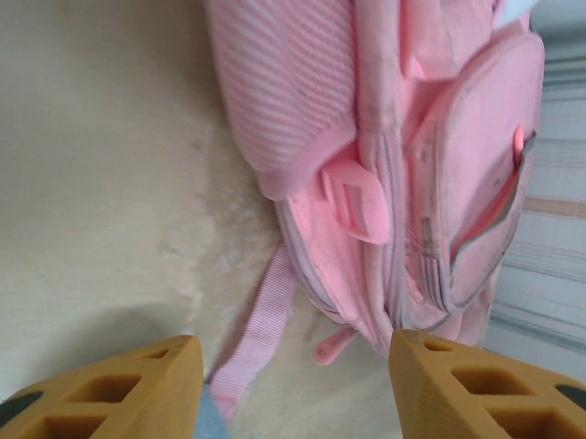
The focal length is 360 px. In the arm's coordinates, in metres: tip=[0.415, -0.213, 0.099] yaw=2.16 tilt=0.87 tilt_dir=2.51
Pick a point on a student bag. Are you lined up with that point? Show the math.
Student bag: pixel (366, 165)
Where the gripper would land, going straight down: (147, 275)
Gap right in the image: about 0.058 m
Gap up in the image: about 0.045 m
Image right, in the arm's axes = (cos(yaw), sin(yaw)) = (cos(2.16), sin(2.16)) = (-0.556, 0.831)
Image up, in the arm's axes = (-sin(yaw), cos(yaw)) = (-0.831, -0.556)
Move = gap right * image right + gap up * image up = 0.058 * (-0.556, 0.831) + 0.045 * (-0.831, -0.556) = (-0.070, 0.023) m
New position = tip + move = (0.415, -0.213) + (-0.070, 0.023) = (0.345, -0.190) m
Length of the move = sqrt((-0.070)^2 + 0.023^2) = 0.074 m
Lined up (within 0.02 m)? 0.074 >= 0.02, so no
